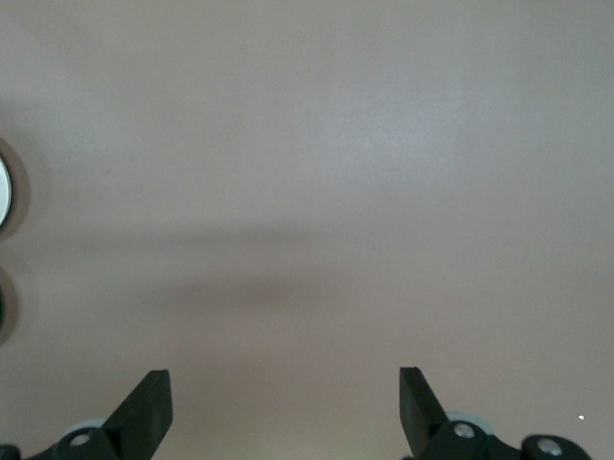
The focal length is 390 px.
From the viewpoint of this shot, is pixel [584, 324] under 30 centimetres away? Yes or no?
no

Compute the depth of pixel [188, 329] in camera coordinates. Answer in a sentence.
It's about 65.5 centimetres away.

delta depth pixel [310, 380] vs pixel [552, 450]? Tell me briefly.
Around 56.5 centimetres, I think.

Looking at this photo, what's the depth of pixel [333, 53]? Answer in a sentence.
I'd estimate 58.4 centimetres.

